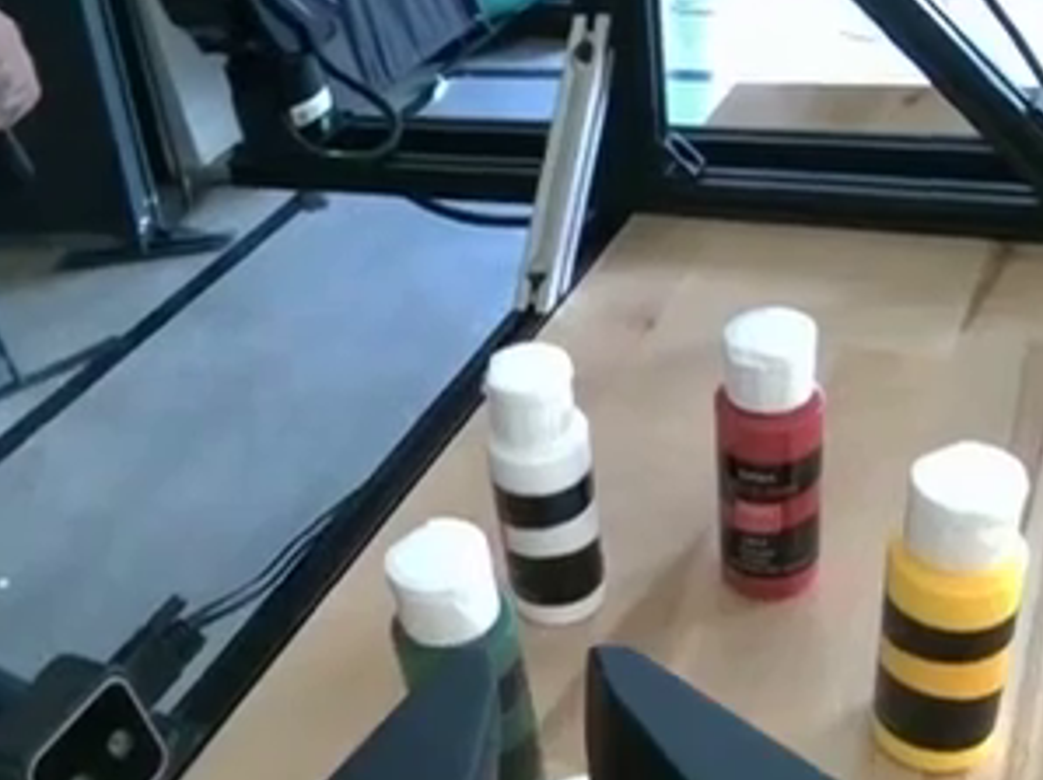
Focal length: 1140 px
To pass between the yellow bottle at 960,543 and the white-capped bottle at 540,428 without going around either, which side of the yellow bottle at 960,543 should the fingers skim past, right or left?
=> left
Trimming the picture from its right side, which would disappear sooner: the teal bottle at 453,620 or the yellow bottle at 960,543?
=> the yellow bottle
